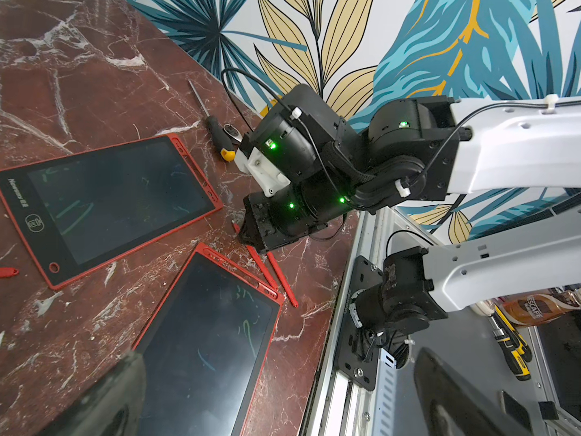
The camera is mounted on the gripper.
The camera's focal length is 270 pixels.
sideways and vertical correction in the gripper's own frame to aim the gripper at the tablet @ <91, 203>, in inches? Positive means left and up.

(+8.9, -2.4)

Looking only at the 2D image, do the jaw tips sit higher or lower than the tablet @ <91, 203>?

lower

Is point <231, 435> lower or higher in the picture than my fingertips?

lower

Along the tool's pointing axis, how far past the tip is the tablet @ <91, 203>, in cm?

23.4

